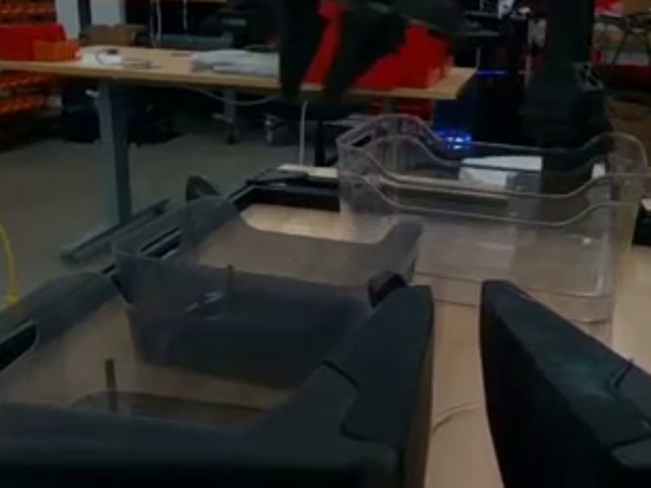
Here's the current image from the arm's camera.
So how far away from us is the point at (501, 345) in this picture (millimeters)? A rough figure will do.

89

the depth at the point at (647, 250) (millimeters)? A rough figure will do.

704

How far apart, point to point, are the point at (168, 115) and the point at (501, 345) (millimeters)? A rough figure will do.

5387

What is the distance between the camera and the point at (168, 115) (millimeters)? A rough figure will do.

5250

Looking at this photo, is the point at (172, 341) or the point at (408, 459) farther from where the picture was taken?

point at (172, 341)

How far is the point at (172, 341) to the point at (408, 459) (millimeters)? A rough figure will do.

419

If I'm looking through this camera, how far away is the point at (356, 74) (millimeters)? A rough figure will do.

470

